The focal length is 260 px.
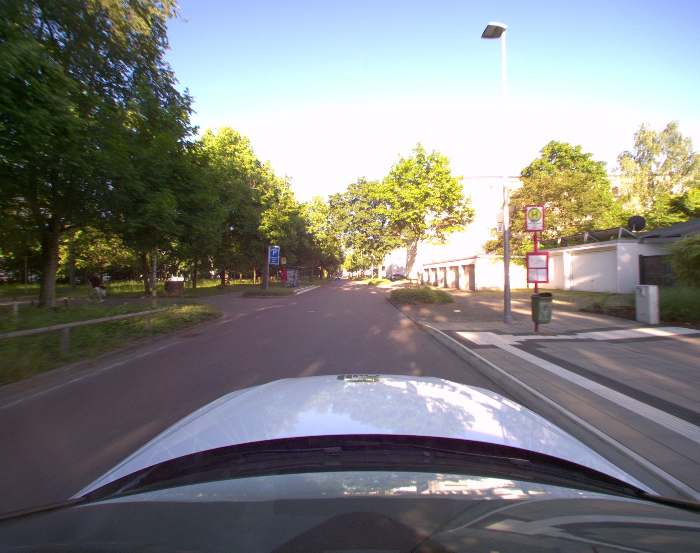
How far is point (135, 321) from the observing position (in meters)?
7.23

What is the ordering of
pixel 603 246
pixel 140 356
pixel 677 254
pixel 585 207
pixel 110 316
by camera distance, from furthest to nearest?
pixel 585 207 → pixel 603 246 → pixel 677 254 → pixel 110 316 → pixel 140 356

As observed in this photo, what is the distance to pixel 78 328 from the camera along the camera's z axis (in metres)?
6.09

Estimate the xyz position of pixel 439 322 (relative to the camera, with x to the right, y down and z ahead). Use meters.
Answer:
(2.70, 1.50, 8.33)

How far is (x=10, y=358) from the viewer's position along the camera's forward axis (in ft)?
15.0

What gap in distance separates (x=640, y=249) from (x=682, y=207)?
12.6m

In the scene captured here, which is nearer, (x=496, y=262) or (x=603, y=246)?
(x=603, y=246)

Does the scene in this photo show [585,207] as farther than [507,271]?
Yes

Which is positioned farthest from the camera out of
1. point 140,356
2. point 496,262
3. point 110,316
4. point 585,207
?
point 585,207

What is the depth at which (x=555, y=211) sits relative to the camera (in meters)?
25.9

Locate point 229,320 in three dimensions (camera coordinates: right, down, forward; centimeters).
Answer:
(-500, 181, 1049)

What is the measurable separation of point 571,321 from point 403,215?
7916mm

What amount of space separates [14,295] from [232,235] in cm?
1849

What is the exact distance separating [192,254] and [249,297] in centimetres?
645

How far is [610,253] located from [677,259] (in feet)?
15.5

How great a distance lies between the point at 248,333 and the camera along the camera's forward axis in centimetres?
792

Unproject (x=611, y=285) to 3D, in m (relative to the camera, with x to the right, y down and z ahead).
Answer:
(12.49, 0.51, 12.77)

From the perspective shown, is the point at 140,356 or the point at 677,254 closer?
the point at 140,356

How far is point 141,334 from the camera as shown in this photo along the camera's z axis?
6.93 metres

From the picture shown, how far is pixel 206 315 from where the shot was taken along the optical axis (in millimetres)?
9093

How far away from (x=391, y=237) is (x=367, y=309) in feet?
95.8

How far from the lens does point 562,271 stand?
15593 mm

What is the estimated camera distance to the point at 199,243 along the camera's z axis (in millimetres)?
9829
